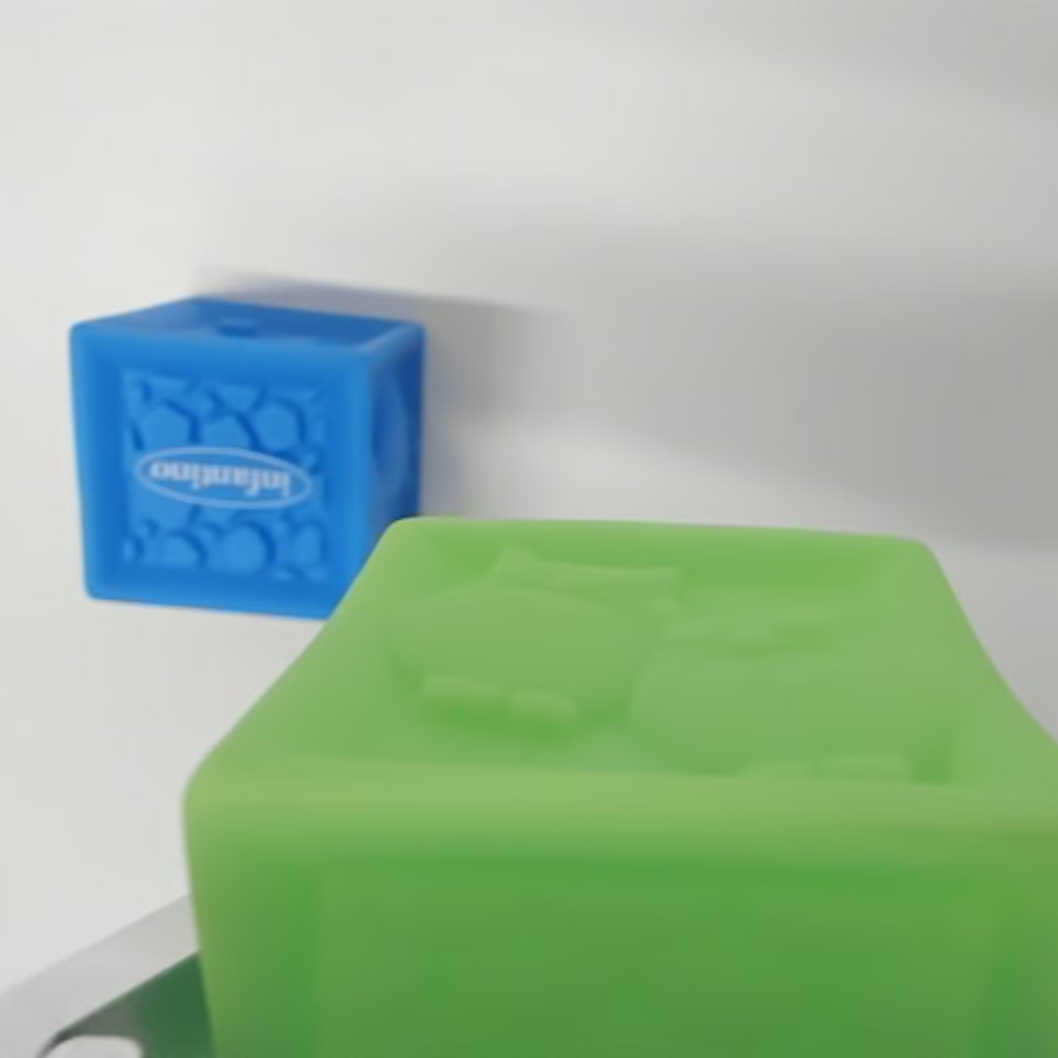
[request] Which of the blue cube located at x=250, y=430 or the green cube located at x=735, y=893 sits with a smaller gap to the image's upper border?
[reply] the blue cube
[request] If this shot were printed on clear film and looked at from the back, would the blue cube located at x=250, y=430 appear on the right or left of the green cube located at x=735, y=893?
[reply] right
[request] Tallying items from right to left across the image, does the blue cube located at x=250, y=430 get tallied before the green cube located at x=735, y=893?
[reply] no
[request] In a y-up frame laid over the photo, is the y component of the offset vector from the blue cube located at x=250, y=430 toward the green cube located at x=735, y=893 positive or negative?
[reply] negative
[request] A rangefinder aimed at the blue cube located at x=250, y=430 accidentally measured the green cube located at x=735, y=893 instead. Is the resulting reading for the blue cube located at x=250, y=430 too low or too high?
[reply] too low
